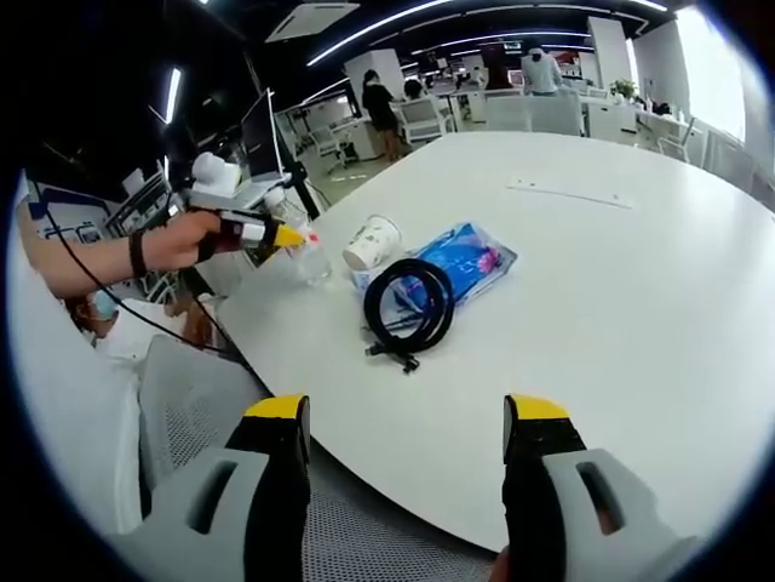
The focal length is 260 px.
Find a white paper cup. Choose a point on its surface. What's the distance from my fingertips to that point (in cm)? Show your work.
Where the fingertips would meet: pixel (420, 388), depth: about 12.8 cm
White paper cup: pixel (378, 237), depth: about 39.1 cm
Ahead = object depth - fingertip depth = 39.1 - 12.8 = 26.3 cm
Right of the fingertips: about -4.4 cm
Down from the fingertips: about -12.7 cm
Straight-line distance = sqrt(ahead^2 + right^2 + down^2) = sqrt(26.3^2 + (-4.4)^2 + (-12.7)^2) = 29.5 cm
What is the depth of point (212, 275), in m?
1.49
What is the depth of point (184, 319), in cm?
67.5
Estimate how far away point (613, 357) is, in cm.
19.1
